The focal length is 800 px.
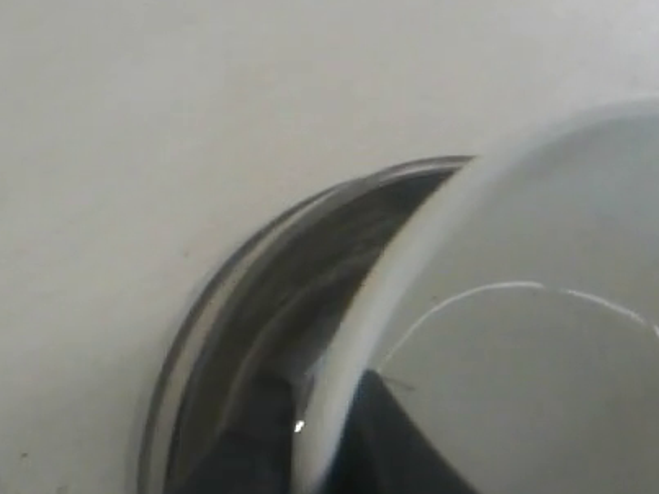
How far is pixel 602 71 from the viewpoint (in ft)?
0.966

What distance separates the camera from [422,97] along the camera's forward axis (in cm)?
26.6

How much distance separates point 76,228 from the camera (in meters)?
0.222

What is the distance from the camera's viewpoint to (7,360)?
8.28 inches

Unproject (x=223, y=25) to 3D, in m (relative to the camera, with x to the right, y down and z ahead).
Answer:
(-0.032, -0.067, 0.246)

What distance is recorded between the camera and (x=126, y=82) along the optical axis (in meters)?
0.233

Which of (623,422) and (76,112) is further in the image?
(76,112)

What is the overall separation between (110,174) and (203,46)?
0.160 feet

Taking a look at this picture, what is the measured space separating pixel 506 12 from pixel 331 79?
0.073 metres

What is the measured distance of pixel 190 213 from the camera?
0.765 ft

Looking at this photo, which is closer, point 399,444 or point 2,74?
point 399,444

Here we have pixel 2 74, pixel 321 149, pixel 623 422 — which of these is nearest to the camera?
pixel 623 422

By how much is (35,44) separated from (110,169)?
40 mm

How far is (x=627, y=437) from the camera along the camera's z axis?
7.41 inches

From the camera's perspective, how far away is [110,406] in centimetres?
21.7

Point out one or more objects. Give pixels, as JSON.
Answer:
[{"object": "steel bowls", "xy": [247, 329]}, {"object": "white bowl", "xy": [589, 363]}]

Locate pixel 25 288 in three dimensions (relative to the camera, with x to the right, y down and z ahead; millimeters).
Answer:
(-81, 11, 215)

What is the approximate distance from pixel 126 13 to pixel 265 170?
0.198ft
